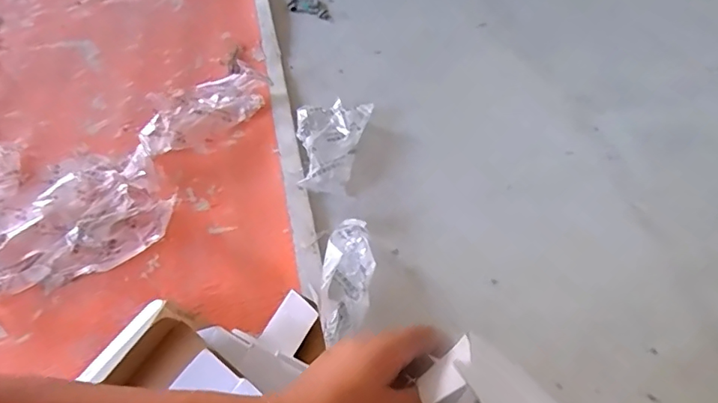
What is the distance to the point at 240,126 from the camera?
0.936m

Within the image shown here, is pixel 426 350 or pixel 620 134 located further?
pixel 620 134

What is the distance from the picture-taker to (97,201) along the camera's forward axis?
0.795 m

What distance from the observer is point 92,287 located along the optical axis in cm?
70.9

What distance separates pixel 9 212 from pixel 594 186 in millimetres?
887

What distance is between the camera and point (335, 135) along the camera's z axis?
0.854 metres

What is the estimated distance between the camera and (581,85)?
93.0 centimetres

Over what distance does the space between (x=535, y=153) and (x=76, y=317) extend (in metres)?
0.740

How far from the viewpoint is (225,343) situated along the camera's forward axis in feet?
1.694

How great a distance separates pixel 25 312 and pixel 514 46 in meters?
0.971

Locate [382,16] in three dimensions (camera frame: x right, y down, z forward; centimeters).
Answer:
(5.6, -43.8, 120.1)

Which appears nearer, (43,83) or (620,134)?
(620,134)

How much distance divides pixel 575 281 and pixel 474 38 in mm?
603

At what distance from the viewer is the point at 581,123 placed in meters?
0.880

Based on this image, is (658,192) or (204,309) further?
(658,192)

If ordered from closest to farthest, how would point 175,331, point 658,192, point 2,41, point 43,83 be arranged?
point 175,331 < point 658,192 < point 43,83 < point 2,41

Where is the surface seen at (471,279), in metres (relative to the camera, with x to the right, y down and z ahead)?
(0.156, 0.108, 0.703)

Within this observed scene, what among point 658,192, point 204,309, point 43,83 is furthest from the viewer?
point 43,83

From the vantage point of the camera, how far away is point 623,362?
2.004 ft

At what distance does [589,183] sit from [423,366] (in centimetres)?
58.9

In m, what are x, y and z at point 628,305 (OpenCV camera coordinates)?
(0.347, 0.134, 0.655)

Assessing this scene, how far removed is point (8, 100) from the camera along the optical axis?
1044 millimetres

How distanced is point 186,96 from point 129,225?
13.31 inches
